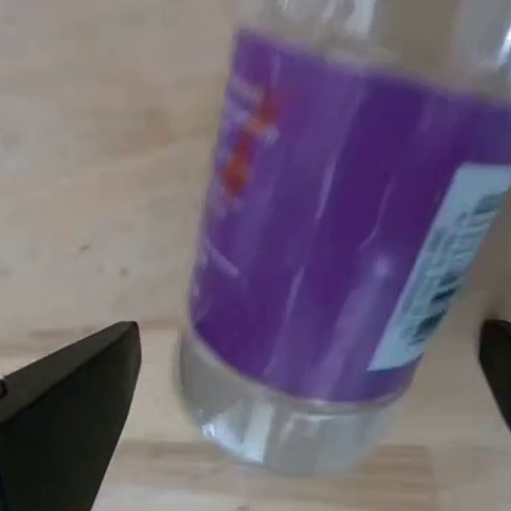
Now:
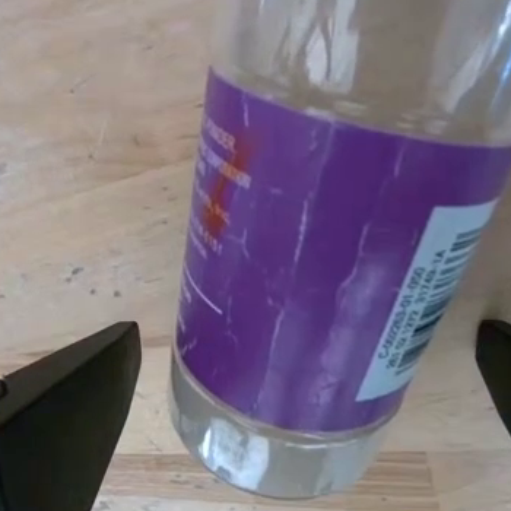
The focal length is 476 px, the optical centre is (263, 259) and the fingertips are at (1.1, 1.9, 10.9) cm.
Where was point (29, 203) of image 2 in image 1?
[43, 176]
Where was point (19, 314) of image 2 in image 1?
[24, 290]
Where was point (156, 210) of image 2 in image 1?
[171, 186]
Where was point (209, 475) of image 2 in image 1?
[208, 465]
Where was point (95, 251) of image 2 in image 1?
[106, 227]
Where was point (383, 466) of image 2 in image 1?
[382, 461]
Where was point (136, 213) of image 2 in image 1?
[150, 189]
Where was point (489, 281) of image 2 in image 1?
[496, 274]
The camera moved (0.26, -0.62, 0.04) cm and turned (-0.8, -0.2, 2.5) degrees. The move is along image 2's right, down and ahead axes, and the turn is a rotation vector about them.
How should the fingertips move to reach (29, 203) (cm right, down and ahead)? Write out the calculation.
Match in image 1: (43, 176)
Lens distortion: small
Without the rotation = (43, 176) rotated by (0.8, 0.2, -2.5) degrees = (41, 179)
Parallax in y = 179 - 203 = -24 px
Pixels from centre = 179 - 259 = -80 px
Depth = (focal length · move down - pixels from centre · move ahead) / parallax = (476 · (-0.62) - (-80) · 0.04) / (-24) = (-295.12 - (-3.2)) / (-24) = -291.92 / (-24) = 12.2 cm
Right of the camera = (x - centre x) · depth / focal length = (29 - 263) · 12.2 / 476 = -6.0 cm
Down from the camera = (y - centre y) · depth / focal length = (203 - 259) · 12.2 / 476 = -1.4 cm
From the fingertips = (right, down, depth) - fingertips = (-6.0, -1.4, 12.2) - (1.1, 1.9, 10.9) = (-7.1, -3.3, 1.3) cm
Between the fingers? no
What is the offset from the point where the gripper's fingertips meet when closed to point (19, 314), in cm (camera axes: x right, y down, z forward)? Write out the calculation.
Match in image 1: (24, 290)
Lens distortion: small
Without the rotation = (24, 290) rotated by (0.8, 0.2, -2.5) degrees = (28, 294)
Parallax in y = 294 - 314 = -20 px
Pixels from centre = 294 - 259 = 35 px
Depth = (focal length · move down - pixels from centre · move ahead) / parallax = (476 · (-0.62) - 35 · 0.04) / (-20) = (-295.12 - 1.4) / (-20) = -296.52 / (-20) = 14.8 cm
Right of the camera = (x - centre x) · depth / focal length = (19 - 263) · 14.8 / 476 = -7.6 cm
Down from the camera = (y - centre y) · depth / focal length = (314 - 259) · 14.8 / 476 = 1.7 cm
From the fingertips = (right, down, depth) - fingertips = (-7.6, 1.7, 14.8) - (1.1, 1.9, 10.9) = (-8.7, -0.2, 3.9) cm
Between the fingers? no
